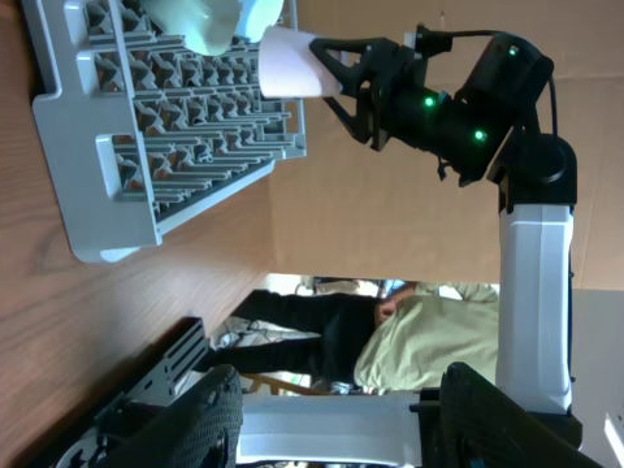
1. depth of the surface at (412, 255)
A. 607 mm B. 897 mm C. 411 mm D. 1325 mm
B.
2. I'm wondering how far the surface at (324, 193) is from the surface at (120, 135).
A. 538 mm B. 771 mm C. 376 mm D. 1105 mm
A.
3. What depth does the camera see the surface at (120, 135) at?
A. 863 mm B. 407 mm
B.
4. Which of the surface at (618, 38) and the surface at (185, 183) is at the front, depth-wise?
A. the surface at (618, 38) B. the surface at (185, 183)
B.
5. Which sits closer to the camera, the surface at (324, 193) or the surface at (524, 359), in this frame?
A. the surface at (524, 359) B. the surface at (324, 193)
A.
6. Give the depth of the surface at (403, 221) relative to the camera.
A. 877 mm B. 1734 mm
A.
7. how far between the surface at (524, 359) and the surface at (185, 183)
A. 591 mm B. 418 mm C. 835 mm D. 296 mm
B.
